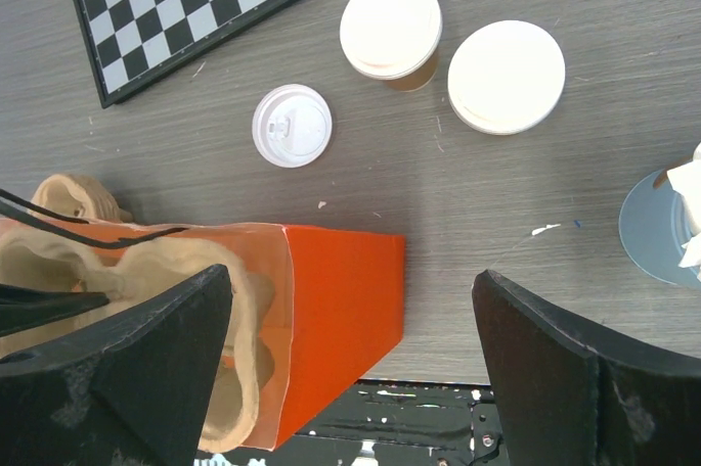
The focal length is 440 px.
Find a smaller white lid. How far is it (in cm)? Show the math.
Pixel: (391, 27)
Edges: (340, 27), (441, 27)
Span in the image = 441 − 340 = 101 px
True span ≈ 8.9 cm
Distance from the camera = focal length × true span ÷ span in the image = 440 × 8.9 ÷ 101 = 38.8 cm
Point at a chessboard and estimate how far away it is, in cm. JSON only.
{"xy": [156, 18], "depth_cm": 55.2}
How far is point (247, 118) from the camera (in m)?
0.53
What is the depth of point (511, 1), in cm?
43.8
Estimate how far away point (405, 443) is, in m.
0.46
